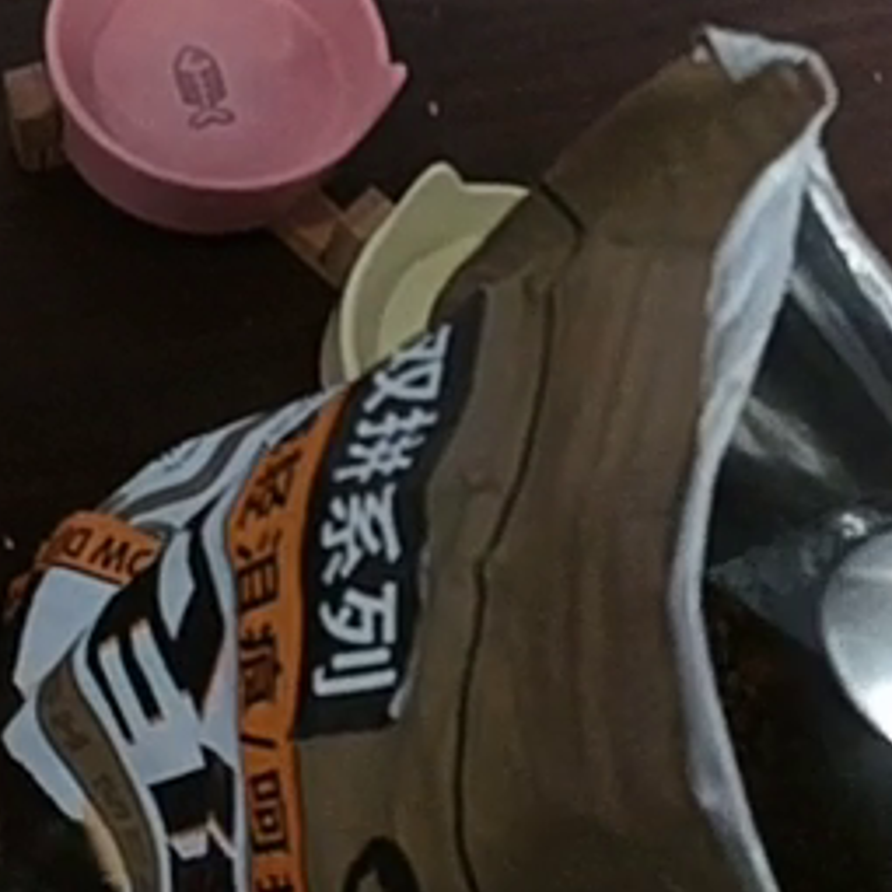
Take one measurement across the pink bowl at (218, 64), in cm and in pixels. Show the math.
Physical size ≈ 12.2 cm
Opposite edges: (62, 101), (383, 31)
Apparent size = √((383 - 62)² + (101 - 31)²) = 329 px
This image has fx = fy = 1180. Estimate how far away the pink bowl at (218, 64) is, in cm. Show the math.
Depth = focal length × physical size / apparent size = 1180 × 12.2 / 329 = 43.8 cm
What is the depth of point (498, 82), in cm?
52.0
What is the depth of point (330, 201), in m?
0.451
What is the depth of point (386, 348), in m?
0.410
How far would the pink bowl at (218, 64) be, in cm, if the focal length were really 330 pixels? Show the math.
Depth = focal length × physical size / apparent size = 330 × 12.2 / 329 = 12.2 cm
